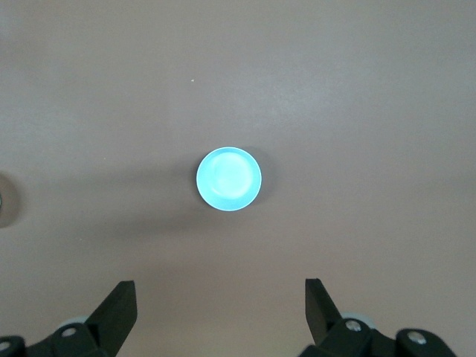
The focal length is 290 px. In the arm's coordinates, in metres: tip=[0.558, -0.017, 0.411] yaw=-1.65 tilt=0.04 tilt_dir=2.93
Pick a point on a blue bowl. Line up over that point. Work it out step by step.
Blue bowl: pixel (228, 174)
Where the gripper would land: (233, 176)
Gap right in the image: about -0.010 m
Gap up in the image: about 0.004 m
Image right, in the arm's axes = (cos(yaw), sin(yaw)) = (cos(-1.65), sin(-1.65)) = (-0.079, -0.997)
Image up, in the arm's axes = (-sin(yaw), cos(yaw)) = (0.997, -0.079)
Move = gap right * image right + gap up * image up = -0.010 * (-0.079, -0.997) + 0.004 * (0.997, -0.079) = (0.005, 0.010) m
Target = tip + move = (0.558, -0.017) + (0.005, 0.010) = (0.563, -0.007) m
Length of the move = sqrt(0.005^2 + 0.010^2) = 0.011 m
Lined up already (within 0.02 m)? 0.011 < 0.02, so yes
